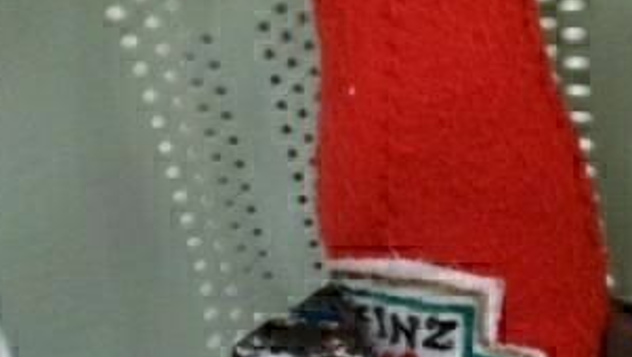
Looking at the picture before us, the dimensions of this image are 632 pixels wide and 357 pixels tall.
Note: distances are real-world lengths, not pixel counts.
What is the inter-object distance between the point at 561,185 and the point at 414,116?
38 millimetres

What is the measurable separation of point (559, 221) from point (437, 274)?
0.101 feet

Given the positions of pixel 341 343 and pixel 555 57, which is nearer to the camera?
pixel 341 343

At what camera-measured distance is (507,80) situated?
0.479ft

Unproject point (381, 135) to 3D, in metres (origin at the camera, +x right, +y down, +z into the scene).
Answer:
(0.015, -0.010, 0.145)

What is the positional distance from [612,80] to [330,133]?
0.081 metres

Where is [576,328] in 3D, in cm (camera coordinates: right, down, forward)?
(6.0, 3.5, 14.7)

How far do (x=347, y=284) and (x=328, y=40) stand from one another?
0.056 meters

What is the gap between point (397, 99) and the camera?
14.4cm

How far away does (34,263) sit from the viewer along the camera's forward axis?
0.193 metres

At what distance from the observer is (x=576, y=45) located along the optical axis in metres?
0.171

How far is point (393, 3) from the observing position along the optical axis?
0.145 meters

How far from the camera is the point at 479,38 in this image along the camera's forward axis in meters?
0.145

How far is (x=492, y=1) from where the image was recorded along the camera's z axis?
146 millimetres

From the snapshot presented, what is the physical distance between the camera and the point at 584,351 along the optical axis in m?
0.147

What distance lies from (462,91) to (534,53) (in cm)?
2.1

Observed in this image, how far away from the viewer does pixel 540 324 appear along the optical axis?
0.146m

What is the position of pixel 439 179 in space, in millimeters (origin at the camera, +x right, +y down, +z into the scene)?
(28, 0, 144)

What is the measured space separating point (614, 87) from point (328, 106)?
0.081 metres

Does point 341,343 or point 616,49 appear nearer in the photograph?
point 341,343
